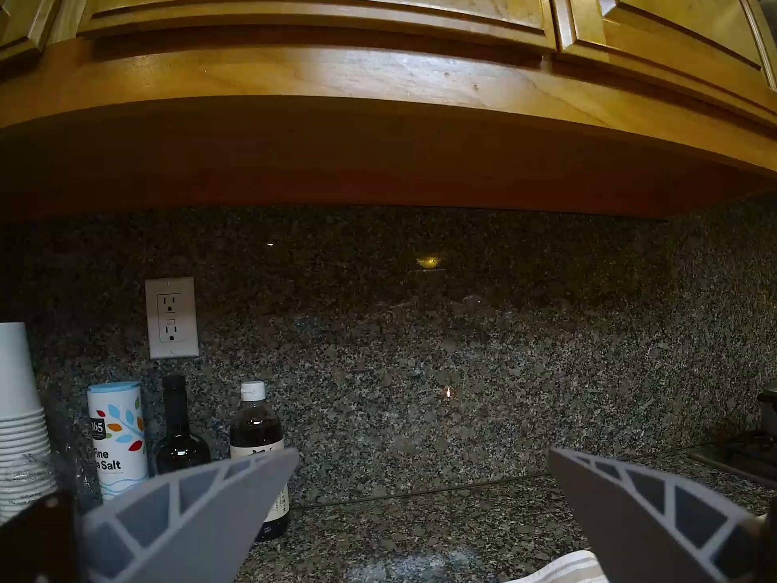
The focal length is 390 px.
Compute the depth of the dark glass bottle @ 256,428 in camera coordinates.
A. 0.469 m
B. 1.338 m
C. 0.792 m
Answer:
A
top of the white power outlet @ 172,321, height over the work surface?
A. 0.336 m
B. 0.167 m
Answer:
A
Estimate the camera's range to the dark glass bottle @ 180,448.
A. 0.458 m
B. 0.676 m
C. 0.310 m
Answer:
A
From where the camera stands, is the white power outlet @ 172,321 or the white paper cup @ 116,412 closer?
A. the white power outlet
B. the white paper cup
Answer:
B
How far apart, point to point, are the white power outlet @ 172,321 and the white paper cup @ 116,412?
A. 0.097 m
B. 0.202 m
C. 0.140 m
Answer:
C
